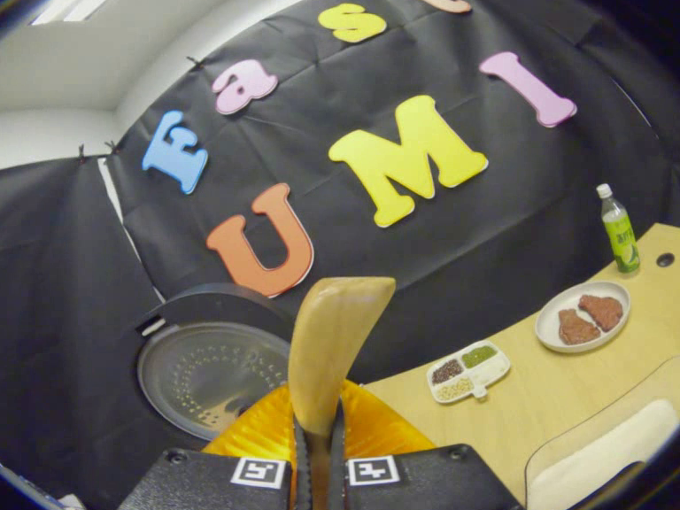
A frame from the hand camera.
what's the gap in depth from the spot at pixel (x=397, y=188) to the spot at pixel (x=173, y=115)
Use inches. No need to be exact. Reply in plain English. Subtracting the depth of the spot at pixel (x=397, y=188) from that of the spot at pixel (x=173, y=115) gives 6 inches.
Distance, the spot at pixel (x=411, y=452) to the spot at pixel (x=273, y=112) in inches? No need to be exact. Reply in plain English. Between the spot at pixel (x=411, y=452) and the spot at pixel (x=273, y=112), the distance is 39 inches.
For this image, determine the depth of the spot at pixel (x=456, y=292). Use inches. No need to be exact. Reply in plain English. The spot at pixel (x=456, y=292) appears at a camera distance of 29 inches.
Q: distance between the spot at pixel (x=456, y=292) and the spot at pixel (x=373, y=424) in inches? No need to be exact. Reply in plain English. From the spot at pixel (x=456, y=292) to the spot at pixel (x=373, y=424) it is 28 inches.
Checking: how far is the spot at pixel (x=411, y=452) from my camera right now in inches? No need to be exact. Reply in plain English. Along the camera's viewing axis, the spot at pixel (x=411, y=452) is 3 inches out.
